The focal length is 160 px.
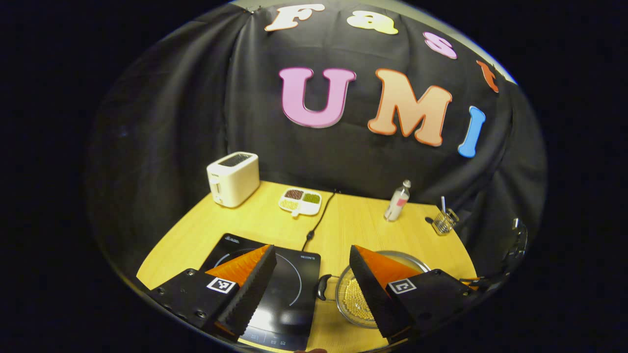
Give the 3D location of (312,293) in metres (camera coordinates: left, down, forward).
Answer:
(0.003, 0.256, 0.235)

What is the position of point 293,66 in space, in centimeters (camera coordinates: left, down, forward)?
(8.1, -51.2, 46.7)

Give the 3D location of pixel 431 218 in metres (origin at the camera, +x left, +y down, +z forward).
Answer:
(-0.551, 0.204, 0.563)

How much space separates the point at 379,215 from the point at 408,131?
1.306ft

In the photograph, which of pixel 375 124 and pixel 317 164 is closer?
pixel 375 124

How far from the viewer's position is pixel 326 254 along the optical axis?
0.392 meters

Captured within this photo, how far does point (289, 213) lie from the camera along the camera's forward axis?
54.4 centimetres

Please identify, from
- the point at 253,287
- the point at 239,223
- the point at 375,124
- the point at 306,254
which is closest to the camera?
the point at 253,287

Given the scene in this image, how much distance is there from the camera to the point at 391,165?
60.6cm

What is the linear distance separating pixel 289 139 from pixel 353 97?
0.334 metres

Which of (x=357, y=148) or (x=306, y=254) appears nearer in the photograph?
(x=306, y=254)

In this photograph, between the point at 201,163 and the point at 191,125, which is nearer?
the point at 191,125

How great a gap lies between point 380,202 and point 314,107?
55.2cm

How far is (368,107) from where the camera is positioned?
0.503m

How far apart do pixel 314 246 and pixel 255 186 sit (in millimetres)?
377

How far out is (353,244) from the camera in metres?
0.434

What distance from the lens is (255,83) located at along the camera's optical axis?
0.525 metres

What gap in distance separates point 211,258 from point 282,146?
0.567 meters

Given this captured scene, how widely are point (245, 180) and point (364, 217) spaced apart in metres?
0.475

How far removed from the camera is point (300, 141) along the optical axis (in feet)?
2.132

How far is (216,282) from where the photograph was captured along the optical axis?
0.198ft

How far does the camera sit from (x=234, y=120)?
24.81 inches

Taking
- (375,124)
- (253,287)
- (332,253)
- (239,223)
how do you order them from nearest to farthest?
(253,287)
(332,253)
(239,223)
(375,124)
